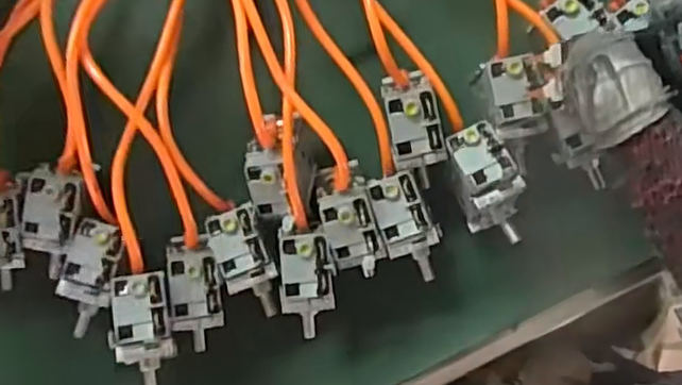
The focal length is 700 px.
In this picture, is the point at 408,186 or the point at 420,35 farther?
the point at 420,35

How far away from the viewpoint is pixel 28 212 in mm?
323

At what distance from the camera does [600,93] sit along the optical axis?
255mm

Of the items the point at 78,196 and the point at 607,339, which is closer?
the point at 78,196

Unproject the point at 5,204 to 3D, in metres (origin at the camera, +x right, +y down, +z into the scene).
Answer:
(-0.154, 0.006, 0.319)

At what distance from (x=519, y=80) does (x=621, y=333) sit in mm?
211

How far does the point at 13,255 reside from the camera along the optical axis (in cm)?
32.8

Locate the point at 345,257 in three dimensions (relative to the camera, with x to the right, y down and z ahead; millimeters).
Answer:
(2, 31, 330)

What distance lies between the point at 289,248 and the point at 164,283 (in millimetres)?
60

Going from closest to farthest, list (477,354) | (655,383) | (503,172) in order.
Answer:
1. (503,172)
2. (477,354)
3. (655,383)

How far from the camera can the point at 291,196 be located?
317 millimetres

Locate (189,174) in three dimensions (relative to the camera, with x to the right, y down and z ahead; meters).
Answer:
(-0.070, -0.008, 0.320)

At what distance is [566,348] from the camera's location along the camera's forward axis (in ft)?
1.46

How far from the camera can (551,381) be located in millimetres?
441

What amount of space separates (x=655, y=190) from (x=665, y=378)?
0.24m

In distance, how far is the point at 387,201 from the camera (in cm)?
32.7

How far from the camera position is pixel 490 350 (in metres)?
0.37

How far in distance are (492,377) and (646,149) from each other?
23.0 centimetres

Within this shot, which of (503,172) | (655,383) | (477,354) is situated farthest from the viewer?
(655,383)

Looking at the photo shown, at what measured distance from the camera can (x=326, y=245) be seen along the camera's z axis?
0.33m

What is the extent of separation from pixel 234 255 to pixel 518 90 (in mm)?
154

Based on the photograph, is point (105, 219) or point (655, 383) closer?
point (105, 219)

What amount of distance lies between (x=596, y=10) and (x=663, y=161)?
97 millimetres
